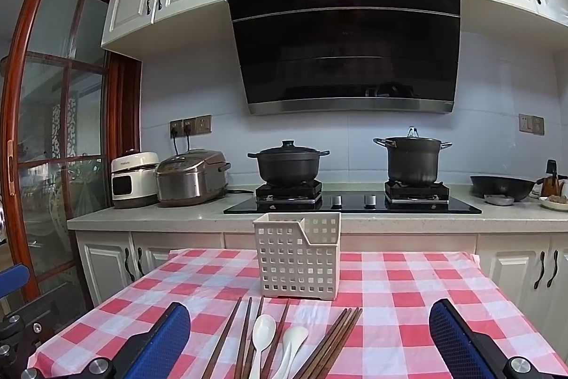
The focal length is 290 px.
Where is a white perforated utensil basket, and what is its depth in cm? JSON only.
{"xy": [296, 246], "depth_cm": 49.9}
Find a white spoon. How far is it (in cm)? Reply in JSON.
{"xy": [265, 325], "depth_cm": 41.1}
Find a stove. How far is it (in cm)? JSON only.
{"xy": [398, 198], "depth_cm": 94.2}
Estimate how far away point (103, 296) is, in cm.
99.4
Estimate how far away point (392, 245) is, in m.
0.76
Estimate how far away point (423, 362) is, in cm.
32.7
